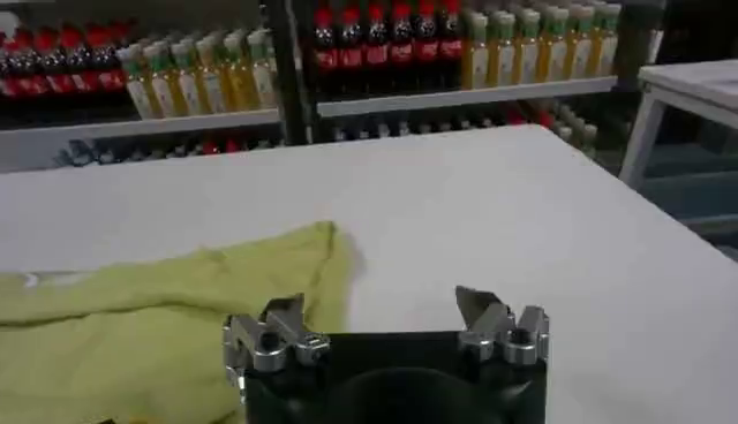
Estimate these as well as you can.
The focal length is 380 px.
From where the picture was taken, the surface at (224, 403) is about 26.1 cm away.
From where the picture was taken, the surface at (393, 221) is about 44.5 cm away.
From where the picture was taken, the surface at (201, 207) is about 50.4 cm away.
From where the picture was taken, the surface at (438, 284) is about 35.1 cm away.
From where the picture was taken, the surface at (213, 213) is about 49.0 cm away.
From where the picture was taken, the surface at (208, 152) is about 122.7 cm away.
